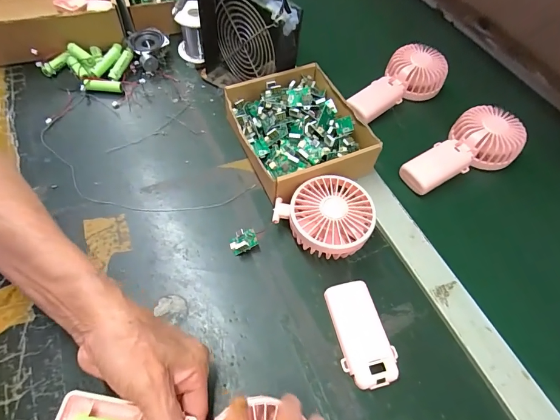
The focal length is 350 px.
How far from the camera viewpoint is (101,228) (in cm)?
37.8

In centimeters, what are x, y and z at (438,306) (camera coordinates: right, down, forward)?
(16.2, 9.8, 35.3)

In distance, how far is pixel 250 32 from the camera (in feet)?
1.44

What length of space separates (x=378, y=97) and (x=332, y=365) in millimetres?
364

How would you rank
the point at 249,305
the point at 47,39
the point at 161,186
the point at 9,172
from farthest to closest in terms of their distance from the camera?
1. the point at 47,39
2. the point at 161,186
3. the point at 249,305
4. the point at 9,172

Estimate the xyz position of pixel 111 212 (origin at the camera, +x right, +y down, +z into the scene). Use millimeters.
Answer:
(-191, 2, 391)

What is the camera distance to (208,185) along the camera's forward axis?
1.367ft

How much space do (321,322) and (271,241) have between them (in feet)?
0.33

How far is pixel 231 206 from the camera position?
404mm

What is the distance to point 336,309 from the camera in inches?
13.51

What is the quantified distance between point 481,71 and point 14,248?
74.9 cm

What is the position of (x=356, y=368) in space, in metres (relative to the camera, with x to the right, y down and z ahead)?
(0.069, 0.143, 0.313)

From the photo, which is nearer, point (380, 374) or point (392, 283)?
point (380, 374)

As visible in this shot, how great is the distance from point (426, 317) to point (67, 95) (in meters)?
0.52

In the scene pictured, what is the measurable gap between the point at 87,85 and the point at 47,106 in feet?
0.19

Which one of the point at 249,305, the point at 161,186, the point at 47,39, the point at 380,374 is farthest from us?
the point at 47,39

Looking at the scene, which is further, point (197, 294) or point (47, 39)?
point (47, 39)

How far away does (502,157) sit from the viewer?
17.70 inches

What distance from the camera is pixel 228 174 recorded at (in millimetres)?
429

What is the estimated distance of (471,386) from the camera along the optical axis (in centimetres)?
31.1

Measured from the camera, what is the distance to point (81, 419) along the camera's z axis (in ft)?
0.79

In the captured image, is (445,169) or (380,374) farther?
(445,169)

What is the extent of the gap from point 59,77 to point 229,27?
0.25 meters
